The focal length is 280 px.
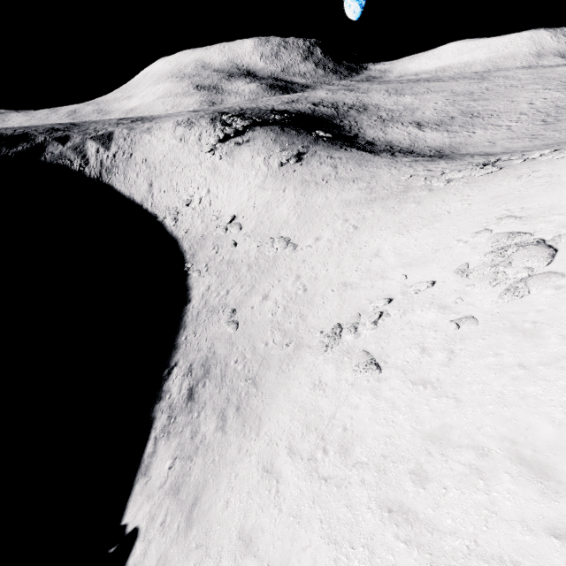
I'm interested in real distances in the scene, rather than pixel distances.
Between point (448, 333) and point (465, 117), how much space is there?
61.8 meters

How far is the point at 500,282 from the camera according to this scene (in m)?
11.3

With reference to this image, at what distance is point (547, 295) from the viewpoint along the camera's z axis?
932cm

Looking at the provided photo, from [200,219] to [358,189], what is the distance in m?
21.8

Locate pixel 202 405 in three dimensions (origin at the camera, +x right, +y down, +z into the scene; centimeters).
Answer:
(-460, 703, 1625)

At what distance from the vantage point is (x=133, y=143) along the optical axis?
48531 millimetres

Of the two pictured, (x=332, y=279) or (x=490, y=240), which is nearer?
(x=490, y=240)

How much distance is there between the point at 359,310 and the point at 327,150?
34.6m

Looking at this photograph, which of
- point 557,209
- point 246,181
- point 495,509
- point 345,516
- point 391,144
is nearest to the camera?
point 495,509

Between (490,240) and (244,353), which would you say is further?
(244,353)

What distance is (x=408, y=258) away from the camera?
17875 mm

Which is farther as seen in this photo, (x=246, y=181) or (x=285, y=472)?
(x=246, y=181)

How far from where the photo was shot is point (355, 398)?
449 inches

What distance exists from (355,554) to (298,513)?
7.46 feet

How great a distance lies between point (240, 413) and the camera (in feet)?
47.1

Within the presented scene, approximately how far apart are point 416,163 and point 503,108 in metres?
36.9

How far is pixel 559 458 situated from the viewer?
587 centimetres

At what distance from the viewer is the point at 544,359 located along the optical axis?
778 centimetres

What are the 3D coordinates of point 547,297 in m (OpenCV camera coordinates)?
(8.67, 0.48, 9.27)

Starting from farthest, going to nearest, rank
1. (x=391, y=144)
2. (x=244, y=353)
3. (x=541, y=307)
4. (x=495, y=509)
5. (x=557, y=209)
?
(x=391, y=144) > (x=244, y=353) > (x=557, y=209) > (x=541, y=307) > (x=495, y=509)

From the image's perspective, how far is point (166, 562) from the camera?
9164mm

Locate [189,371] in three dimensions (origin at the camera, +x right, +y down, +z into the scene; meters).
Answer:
(-6.44, 6.13, 19.53)

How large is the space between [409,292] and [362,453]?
8676 mm
